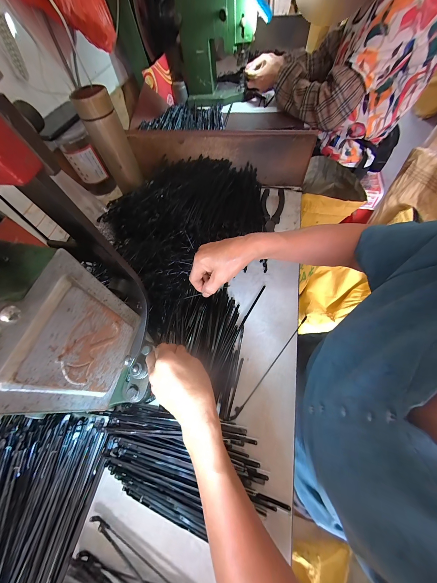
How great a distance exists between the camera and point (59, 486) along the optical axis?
0.26 meters

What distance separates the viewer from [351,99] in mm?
545

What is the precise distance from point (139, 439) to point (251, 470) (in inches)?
5.96

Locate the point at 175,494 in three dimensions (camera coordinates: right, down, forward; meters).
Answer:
(-0.052, 0.247, 0.251)

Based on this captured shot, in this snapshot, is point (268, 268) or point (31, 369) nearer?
point (31, 369)

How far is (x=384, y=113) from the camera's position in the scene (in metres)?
0.60

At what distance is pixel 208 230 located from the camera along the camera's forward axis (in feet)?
1.32

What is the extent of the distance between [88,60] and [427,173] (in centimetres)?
106.9

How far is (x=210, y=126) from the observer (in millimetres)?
638

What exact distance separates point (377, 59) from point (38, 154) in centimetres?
76.6

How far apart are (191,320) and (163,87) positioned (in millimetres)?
784

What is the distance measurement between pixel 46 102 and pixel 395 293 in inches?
26.67

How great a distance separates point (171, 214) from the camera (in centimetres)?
38.9

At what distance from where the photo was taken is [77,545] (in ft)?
0.79

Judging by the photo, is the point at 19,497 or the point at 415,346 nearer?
the point at 415,346

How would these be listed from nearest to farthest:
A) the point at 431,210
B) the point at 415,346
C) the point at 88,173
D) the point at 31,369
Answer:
the point at 31,369
the point at 415,346
the point at 88,173
the point at 431,210

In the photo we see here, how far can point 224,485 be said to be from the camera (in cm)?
18.0

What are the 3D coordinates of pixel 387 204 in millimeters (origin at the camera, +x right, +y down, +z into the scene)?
(639, -330, 779)

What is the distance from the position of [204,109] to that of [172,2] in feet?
0.78

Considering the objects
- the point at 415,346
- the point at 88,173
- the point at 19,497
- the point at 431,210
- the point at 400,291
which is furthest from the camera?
the point at 431,210

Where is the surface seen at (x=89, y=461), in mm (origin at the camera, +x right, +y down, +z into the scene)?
(-177, 234, 284)

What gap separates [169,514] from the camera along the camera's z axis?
24.7 cm

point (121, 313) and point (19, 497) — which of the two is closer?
point (121, 313)
